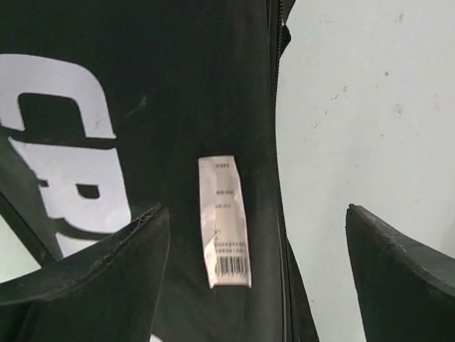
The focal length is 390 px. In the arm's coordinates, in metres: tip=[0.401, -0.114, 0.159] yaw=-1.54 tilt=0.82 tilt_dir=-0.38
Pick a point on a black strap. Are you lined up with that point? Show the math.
Black strap: at (309, 337)
Going straight down, the gripper lands at: (180, 167)
Gap right in the picture ≈ 0.114 m
Gap up in the picture ≈ -0.168 m
Picture right, in the arm's axes = (cos(yaw), sin(yaw)) = (cos(-1.54), sin(-1.54)) = (0.031, -1.000)
Picture up, in the arm's axes = (-sin(yaw), cos(yaw)) = (1.000, 0.031)
Move = gap right × picture right + gap up × picture up = 0.114 × (0.031, -1.000) + (-0.168) × (1.000, 0.031) = (-0.164, -0.119) m
Goal = tip + move = (0.401, -0.114) + (-0.164, -0.119) = (0.237, -0.233) m
Length of the move = √((-0.164)² + (-0.119)²) = 0.203 m
Lined up (within 0.02 m)? 0.203 ≥ 0.02, so no
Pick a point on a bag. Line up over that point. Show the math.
Bag: at (110, 56)
Going straight down, the gripper lands at: (180, 167)
Gap right in the picture ≈ -0.046 m
Gap up in the picture ≈ 0.070 m
Picture right, in the arm's axes = (cos(yaw), sin(yaw)) = (cos(-1.54), sin(-1.54)) = (0.031, -1.000)
Picture up, in the arm's axes = (-sin(yaw), cos(yaw)) = (1.000, 0.031)
Move = gap right × picture right + gap up × picture up = -0.046 × (0.031, -1.000) + 0.070 × (1.000, 0.031) = (0.069, 0.048) m
Goal = tip + move = (0.401, -0.114) + (0.069, 0.048) = (0.470, -0.066) m
Length of the move = √(0.069² + 0.048²) = 0.084 m
Lined up before the move (within 0.02 m)? 0.084 ≥ 0.02, so no
